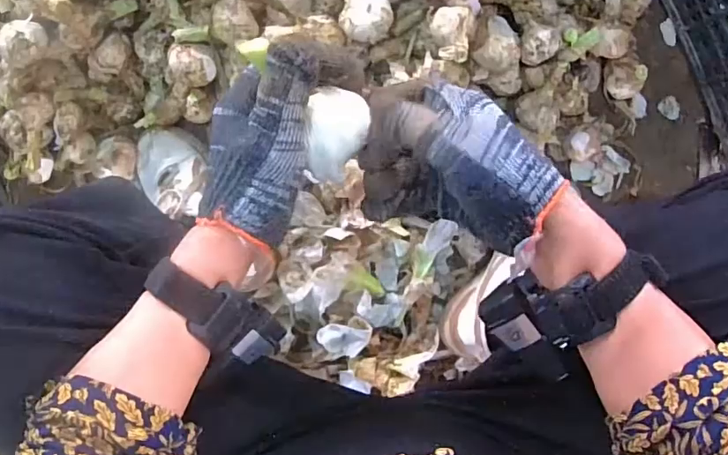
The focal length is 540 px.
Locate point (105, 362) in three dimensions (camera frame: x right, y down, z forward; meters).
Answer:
(-0.142, 0.078, 0.273)

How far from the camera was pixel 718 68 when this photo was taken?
0.583m

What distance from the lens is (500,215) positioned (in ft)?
0.949

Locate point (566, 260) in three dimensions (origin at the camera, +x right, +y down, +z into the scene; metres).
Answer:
(0.114, 0.019, 0.288)

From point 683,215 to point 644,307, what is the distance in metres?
0.105

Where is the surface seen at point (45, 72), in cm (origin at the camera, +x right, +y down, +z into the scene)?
(-39.6, -19.8, 58.0)

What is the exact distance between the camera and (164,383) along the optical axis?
0.292 m

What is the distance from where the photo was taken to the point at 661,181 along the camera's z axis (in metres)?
0.659

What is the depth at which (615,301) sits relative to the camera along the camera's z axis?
10.92 inches

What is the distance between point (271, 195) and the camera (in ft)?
0.977

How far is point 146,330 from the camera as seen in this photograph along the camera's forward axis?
0.282 meters

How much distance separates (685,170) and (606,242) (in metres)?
0.512

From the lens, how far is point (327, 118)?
31.3 centimetres

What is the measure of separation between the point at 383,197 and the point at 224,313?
4.61 inches

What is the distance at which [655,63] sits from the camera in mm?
635
